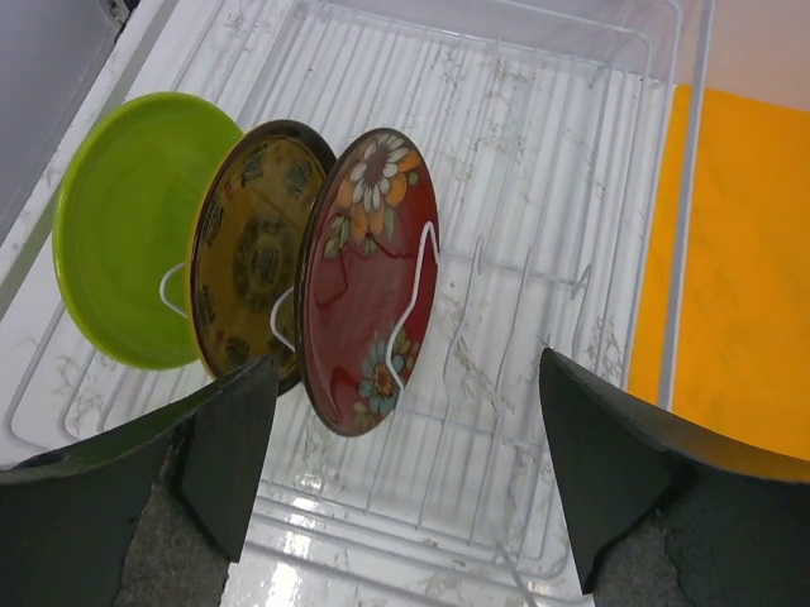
- gripper lateral delta to the orange sheet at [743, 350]: right by 23 centimeters
- fingertips to the dish rack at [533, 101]: 33 centimeters
- the orange sheet depth: 34 centimeters
- end effector lateral offset to the yellow plate at [266, 186]: left by 7 centimeters
